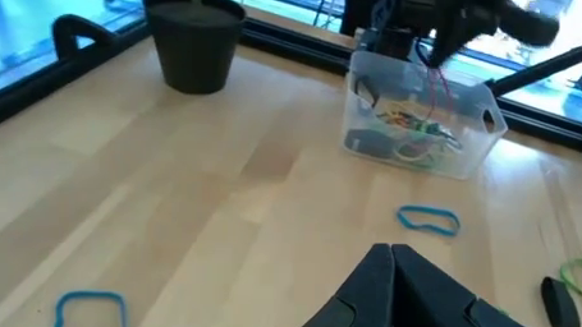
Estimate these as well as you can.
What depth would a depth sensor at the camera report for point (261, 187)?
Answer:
Approx. 17.6in.
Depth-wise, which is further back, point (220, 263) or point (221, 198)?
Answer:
Point (221, 198).
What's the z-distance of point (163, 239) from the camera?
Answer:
Approx. 14.8in.
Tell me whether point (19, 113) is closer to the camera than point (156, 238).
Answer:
No.
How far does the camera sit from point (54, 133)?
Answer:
Approx. 18.2in.
